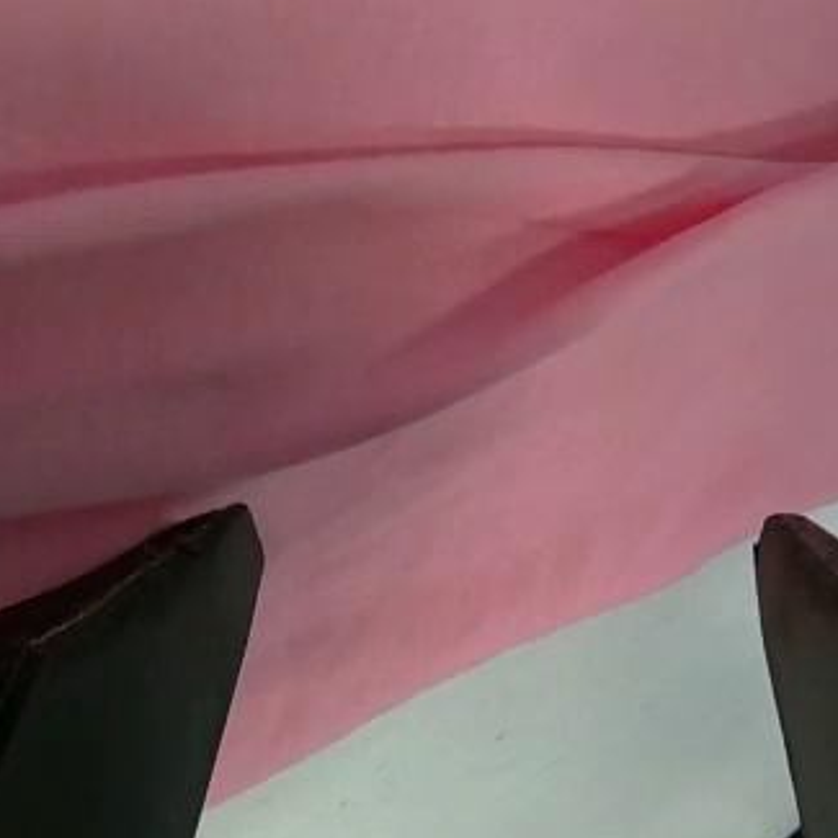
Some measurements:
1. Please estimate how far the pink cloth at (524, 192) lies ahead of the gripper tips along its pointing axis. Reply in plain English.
The gripper's remaining advance to be level with the pink cloth at (524, 192) is 4.5 cm.
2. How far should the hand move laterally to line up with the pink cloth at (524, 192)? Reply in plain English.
To be in line with the pink cloth at (524, 192), the fingertips should slide 0.3 cm right.
